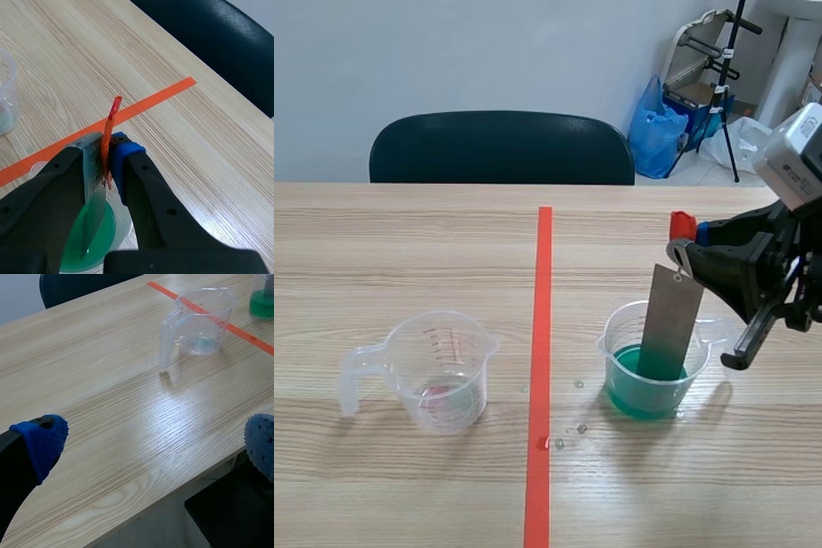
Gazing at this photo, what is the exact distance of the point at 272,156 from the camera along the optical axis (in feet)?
1.23

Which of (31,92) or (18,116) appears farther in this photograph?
(31,92)

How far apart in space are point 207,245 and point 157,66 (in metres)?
0.41

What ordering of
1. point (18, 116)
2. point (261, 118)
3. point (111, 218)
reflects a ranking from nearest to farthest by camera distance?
point (111, 218)
point (18, 116)
point (261, 118)

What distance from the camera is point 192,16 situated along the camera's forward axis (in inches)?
19.70

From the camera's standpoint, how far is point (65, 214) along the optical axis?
8.9 centimetres

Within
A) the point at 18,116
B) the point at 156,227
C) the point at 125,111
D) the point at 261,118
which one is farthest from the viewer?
the point at 261,118

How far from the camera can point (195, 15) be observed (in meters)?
0.50

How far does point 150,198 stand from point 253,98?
45.5cm

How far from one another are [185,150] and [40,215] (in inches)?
11.55

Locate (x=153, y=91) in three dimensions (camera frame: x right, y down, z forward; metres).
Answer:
(0.029, -0.080, 0.395)

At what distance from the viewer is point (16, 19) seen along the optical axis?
417 mm

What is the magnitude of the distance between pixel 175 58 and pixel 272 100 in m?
0.20

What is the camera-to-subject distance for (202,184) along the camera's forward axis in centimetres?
31.9

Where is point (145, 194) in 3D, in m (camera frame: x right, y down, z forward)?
(0.003, 0.020, 0.076)

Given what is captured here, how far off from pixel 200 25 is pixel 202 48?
49mm

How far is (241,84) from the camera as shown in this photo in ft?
1.53

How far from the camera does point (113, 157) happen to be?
0.382 ft

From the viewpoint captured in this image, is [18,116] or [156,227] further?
[18,116]

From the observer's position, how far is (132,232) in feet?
0.85

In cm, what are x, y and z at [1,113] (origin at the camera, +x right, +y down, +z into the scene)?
(-15.7, -2.8, 25.1)

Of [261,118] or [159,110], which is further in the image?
[261,118]

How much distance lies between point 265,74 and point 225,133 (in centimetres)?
16.6
